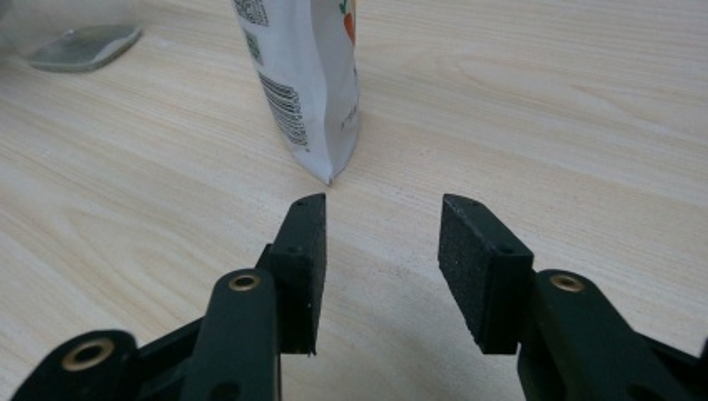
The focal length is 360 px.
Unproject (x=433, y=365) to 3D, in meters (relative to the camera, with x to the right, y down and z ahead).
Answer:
(0.027, 0.055, 0.121)

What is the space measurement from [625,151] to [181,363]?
205mm

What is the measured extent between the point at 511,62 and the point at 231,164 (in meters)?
0.18

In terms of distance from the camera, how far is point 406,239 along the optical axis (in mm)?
153

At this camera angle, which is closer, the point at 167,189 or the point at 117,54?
the point at 167,189

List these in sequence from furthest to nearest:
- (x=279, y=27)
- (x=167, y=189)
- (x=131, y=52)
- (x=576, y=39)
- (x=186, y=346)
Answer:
1. (x=131, y=52)
2. (x=576, y=39)
3. (x=167, y=189)
4. (x=279, y=27)
5. (x=186, y=346)

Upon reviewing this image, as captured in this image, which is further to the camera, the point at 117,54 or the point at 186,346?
the point at 117,54

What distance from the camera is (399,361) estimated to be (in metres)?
0.12

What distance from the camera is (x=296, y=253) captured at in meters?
0.07

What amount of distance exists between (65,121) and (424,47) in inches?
9.18

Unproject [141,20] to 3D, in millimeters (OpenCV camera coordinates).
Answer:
(-180, -152, 305)

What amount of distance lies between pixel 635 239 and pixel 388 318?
0.348 ft

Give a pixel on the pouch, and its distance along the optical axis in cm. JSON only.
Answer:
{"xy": [304, 76], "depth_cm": 13.9}

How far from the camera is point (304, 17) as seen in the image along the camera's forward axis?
122 mm

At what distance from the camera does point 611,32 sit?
0.24 m

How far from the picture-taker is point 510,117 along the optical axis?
19.6 cm

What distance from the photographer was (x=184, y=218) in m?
0.17

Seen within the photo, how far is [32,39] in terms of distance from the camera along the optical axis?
11.65 inches
